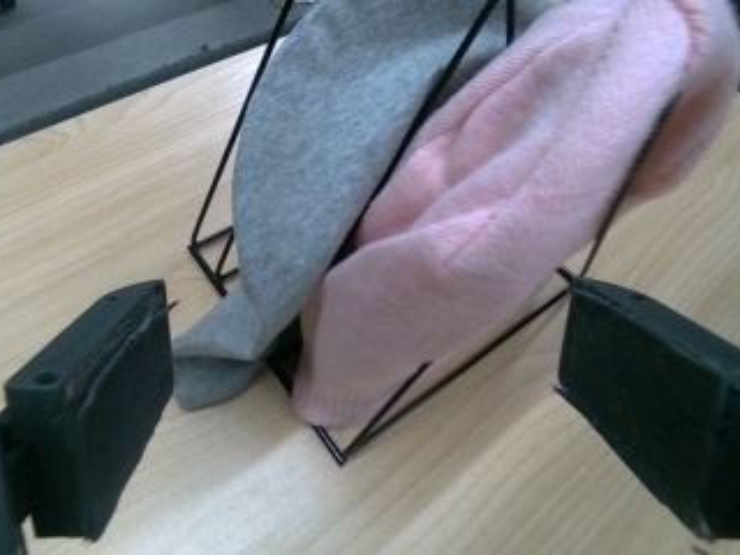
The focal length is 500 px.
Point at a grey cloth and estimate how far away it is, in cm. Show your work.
Location: (364, 54)
Edges: (239, 149), (355, 216)
Apparent span = sqrt((355 - 239)^2 + (216 - 149)^2) = 134 px
Physical span: about 4.7 cm
Distance from the camera = focal length * physical span / apparent span = 500 * 4.7 / 134 = 17.5 cm
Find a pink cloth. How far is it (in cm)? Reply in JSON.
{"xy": [491, 204], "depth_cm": 13.3}
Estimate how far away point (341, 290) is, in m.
0.179
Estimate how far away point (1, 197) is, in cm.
33.2
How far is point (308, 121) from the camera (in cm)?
17.6
